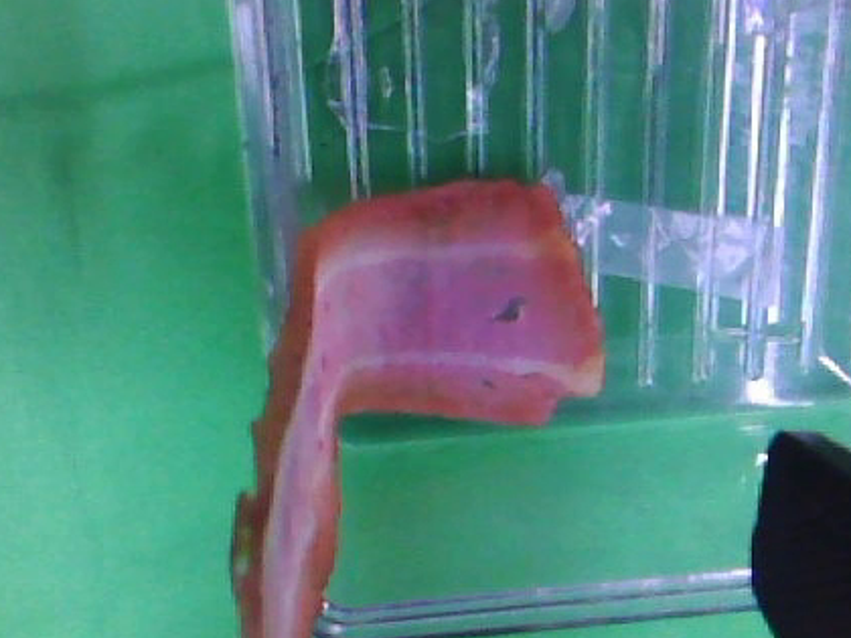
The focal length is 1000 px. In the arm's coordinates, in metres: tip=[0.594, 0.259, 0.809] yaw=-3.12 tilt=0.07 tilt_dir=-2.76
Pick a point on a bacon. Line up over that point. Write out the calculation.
Bacon: pixel (440, 302)
Spot straight below the gripper: (331, 313)
Error right in the picture: about 0.021 m
Error up in the picture: about -0.002 m
Picture right, in the arm's axes = (cos(yaw), sin(yaw)) = (cos(-3.12), sin(-3.12)) = (-1.000, -0.022)
Picture up, in the arm's axes = (-sin(yaw), cos(yaw)) = (0.022, -1.000)
Move = error right * picture right + error up * picture up = 0.021 * (-1.000, -0.022) + (-0.002) * (0.022, -1.000) = (-0.021, 0.002) m
Goal = tip + move = (0.594, 0.259) + (-0.021, 0.002) = (0.573, 0.261) m
Length of the move = sqrt((-0.021)^2 + 0.002^2) = 0.021 m
Lined up already (within 0.02 m)? 0.021 >= 0.02, so no
